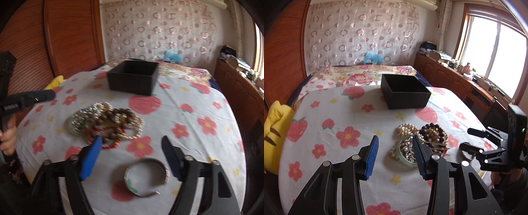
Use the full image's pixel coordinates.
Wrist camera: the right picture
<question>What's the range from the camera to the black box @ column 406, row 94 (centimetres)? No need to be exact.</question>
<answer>26</answer>
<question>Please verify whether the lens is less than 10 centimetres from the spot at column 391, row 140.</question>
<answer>no</answer>
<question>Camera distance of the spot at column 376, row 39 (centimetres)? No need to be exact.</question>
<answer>161</answer>
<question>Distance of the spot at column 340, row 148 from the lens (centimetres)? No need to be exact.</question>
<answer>17</answer>
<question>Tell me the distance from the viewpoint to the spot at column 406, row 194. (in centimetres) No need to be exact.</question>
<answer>13</answer>
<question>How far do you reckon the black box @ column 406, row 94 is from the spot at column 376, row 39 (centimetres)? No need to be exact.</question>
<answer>197</answer>
